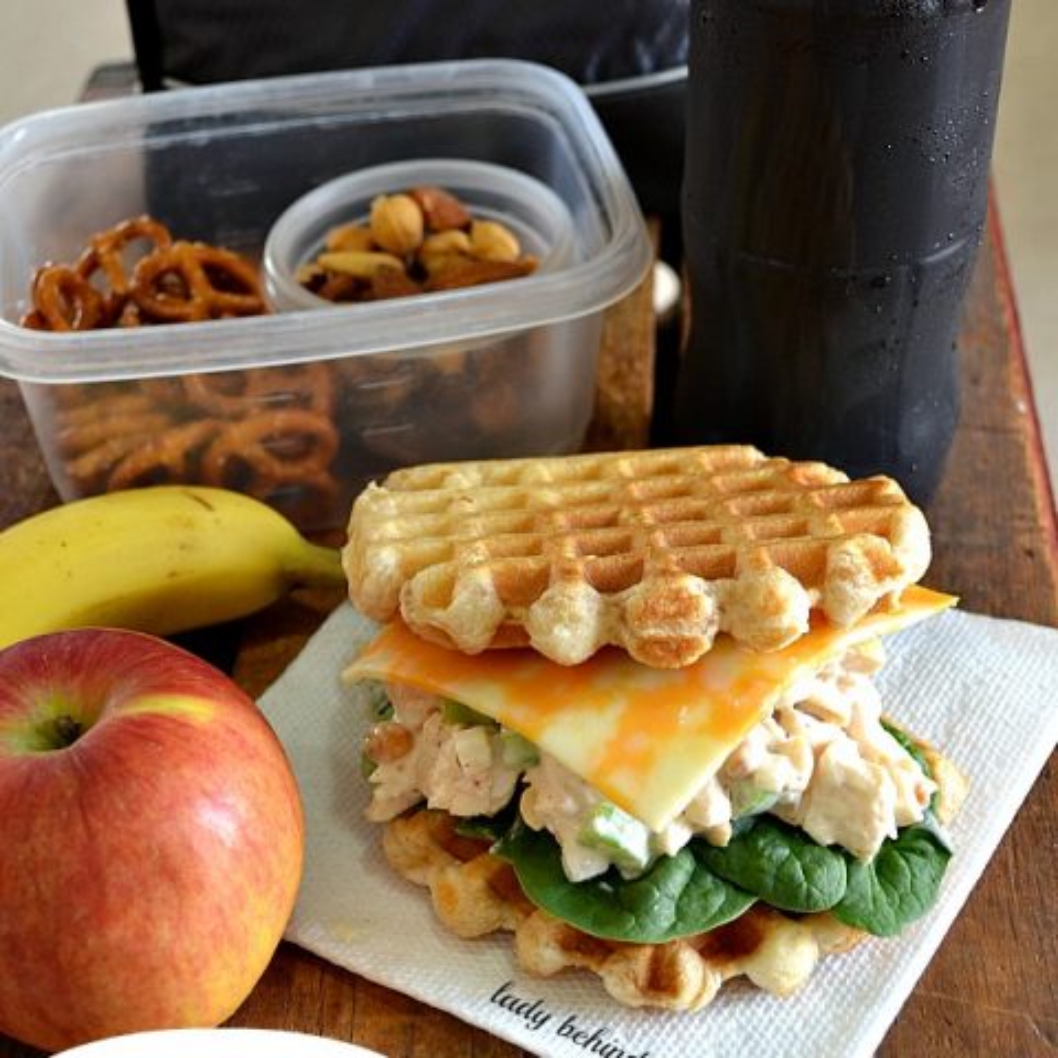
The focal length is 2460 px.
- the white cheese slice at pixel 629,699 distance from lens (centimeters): 41.9
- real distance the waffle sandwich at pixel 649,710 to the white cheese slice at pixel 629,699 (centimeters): 0.5
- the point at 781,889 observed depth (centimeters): 42.0
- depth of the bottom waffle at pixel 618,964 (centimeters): 42.0
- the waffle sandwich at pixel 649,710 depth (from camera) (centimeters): 41.6
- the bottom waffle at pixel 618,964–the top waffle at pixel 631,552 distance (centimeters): 7.2
